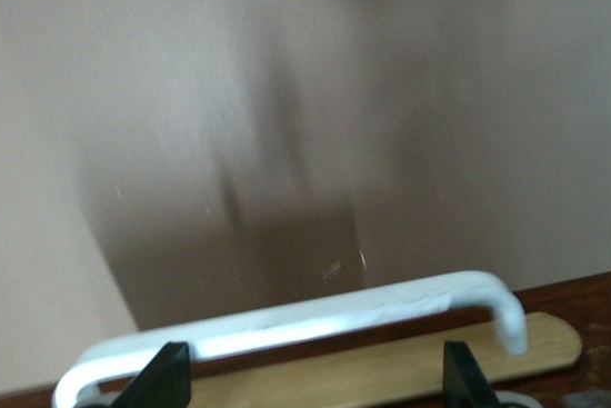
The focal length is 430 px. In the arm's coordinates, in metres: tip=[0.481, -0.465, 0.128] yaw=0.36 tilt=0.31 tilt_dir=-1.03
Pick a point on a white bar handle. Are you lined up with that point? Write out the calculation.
White bar handle: at (306, 324)
Going straight down, the gripper lands at: (316, 206)
Gap right in the image ≈ -0.003 m
Gap up in the image ≈ 0.020 m (as if seen from straight overhead; perspective puts the point's pixel below the landing spot)
Image right, in the arm's axes = (cos(yaw), sin(yaw)) = (cos(0.36), sin(0.36)) = (0.936, 0.352)
Image up, in the arm's axes = (-sin(yaw), cos(yaw)) = (-0.352, 0.936)
Move = gap right · image right + gap up · image up = -0.003 · (0.936, 0.352) + 0.020 · (-0.352, 0.936) = (-0.010, 0.018) m
Target = tip + move = (0.481, -0.465) + (-0.010, 0.018) = (0.471, -0.447) m
Distance to move = √((-0.010)² + 0.018²) = 0.021 m
Lined up (within 0.02 m)? 0.021 ≥ 0.02, so no
